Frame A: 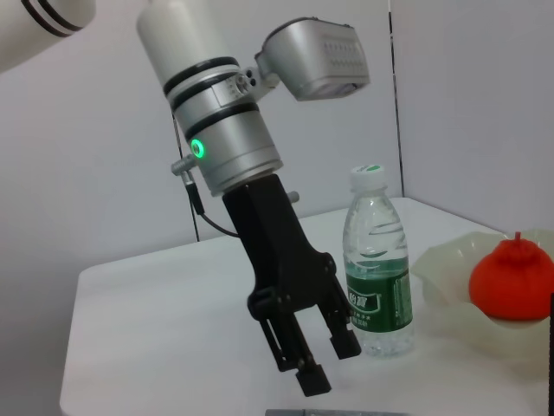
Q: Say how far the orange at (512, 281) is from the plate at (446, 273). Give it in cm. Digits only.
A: 7.4
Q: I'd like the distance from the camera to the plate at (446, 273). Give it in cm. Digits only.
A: 57.2
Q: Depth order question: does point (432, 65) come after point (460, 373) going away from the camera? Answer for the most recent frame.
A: yes
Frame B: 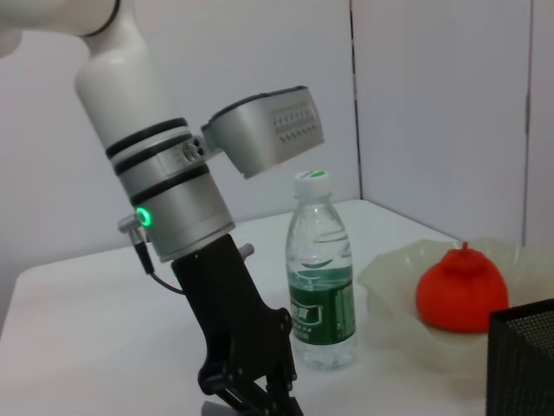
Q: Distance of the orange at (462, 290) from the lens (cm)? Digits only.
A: 50.1
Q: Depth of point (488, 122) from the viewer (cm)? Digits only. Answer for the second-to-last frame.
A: 74.0
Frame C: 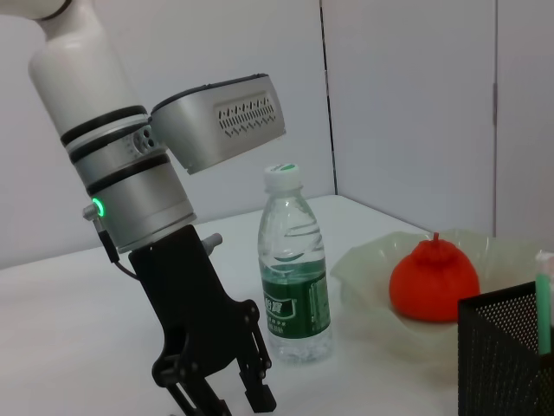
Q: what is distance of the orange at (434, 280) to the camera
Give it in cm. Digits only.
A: 50.5
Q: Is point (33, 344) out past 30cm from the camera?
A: yes
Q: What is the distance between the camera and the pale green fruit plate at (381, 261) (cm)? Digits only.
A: 57.8
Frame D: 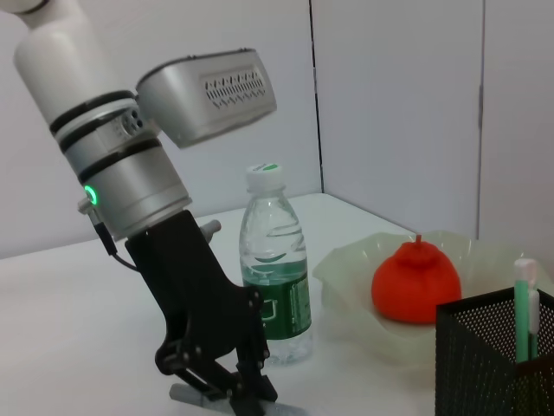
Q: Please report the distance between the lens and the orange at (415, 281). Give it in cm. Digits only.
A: 50.5
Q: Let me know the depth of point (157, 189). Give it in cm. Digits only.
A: 32.5
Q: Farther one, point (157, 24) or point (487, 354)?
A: point (157, 24)
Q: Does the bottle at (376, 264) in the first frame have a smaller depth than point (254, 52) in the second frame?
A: yes
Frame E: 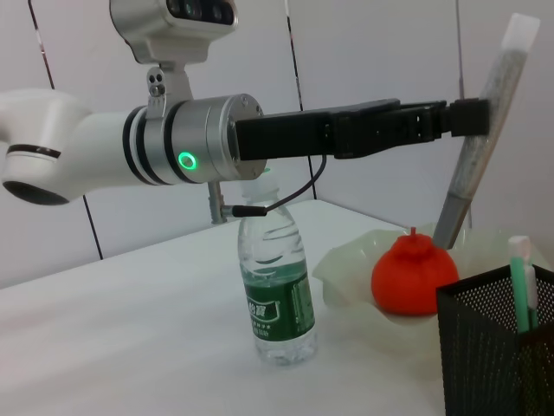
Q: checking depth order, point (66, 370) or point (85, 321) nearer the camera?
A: point (66, 370)
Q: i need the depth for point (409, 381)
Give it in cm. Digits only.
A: 42.9
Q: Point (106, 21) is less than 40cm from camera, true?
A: no
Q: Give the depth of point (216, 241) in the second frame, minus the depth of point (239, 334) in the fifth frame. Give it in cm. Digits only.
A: -21.8
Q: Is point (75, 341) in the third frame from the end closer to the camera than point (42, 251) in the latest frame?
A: yes
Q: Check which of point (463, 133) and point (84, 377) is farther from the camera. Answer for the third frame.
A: point (463, 133)
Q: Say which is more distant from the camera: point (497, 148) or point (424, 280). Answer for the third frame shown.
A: point (497, 148)
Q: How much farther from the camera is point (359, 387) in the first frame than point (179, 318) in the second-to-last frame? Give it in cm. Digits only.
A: 12.7
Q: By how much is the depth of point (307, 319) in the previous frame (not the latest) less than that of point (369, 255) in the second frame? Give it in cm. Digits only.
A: 26.1
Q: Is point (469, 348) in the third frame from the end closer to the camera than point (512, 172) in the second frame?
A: yes
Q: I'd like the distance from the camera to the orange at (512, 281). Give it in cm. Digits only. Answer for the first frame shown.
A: 51.4
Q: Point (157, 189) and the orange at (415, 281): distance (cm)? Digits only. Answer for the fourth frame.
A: 28.5
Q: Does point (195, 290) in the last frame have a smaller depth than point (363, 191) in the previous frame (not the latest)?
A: yes
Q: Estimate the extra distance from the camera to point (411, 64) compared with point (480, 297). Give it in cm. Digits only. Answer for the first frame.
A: 36.1
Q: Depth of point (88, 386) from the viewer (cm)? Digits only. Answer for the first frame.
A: 51.7
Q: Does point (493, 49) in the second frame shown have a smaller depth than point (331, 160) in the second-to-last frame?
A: yes
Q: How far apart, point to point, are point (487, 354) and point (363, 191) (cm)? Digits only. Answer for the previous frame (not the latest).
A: 58.9
